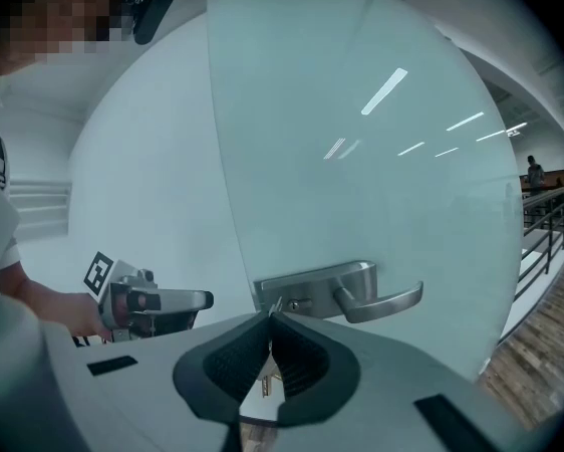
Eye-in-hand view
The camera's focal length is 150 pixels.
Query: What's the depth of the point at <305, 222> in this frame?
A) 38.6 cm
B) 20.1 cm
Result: B
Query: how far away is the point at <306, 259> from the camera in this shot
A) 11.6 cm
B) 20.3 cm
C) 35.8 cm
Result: B
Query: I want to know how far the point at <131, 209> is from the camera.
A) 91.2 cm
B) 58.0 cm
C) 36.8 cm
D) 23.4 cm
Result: D
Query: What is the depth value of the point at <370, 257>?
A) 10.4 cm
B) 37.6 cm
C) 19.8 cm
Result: C
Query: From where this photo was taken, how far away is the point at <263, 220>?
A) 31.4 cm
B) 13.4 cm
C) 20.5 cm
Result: C
